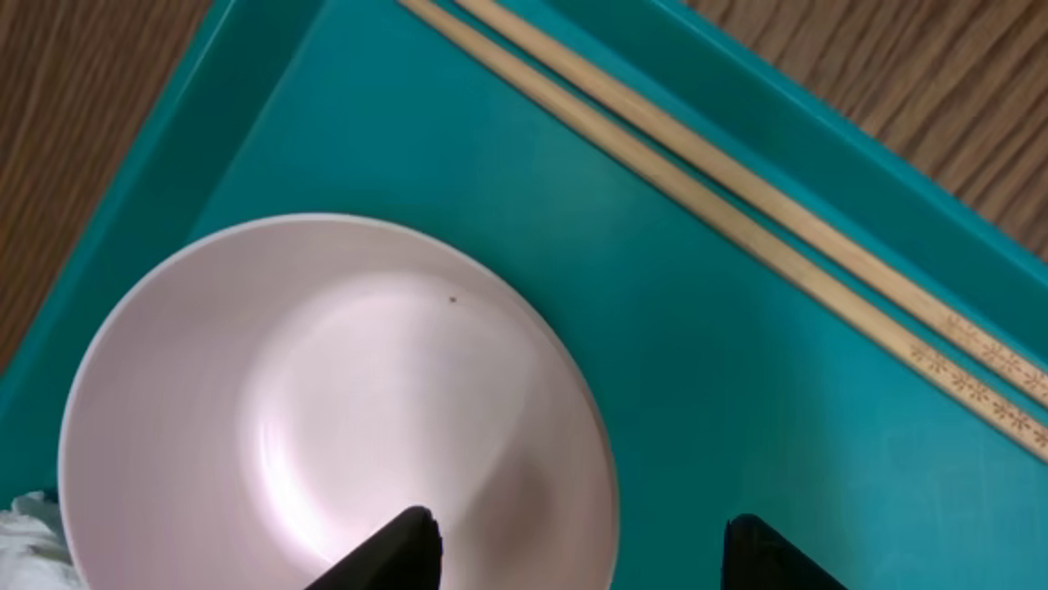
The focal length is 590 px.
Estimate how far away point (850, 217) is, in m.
0.152
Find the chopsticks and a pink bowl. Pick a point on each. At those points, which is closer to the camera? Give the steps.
Chopsticks: pixel (783, 217), depth ≈ 14.9 cm
Pink bowl: pixel (328, 428), depth ≈ 17.0 cm
Comparison: 14.9 < 17.0
Answer: chopsticks
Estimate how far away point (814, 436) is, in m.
0.161
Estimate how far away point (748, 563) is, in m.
0.082
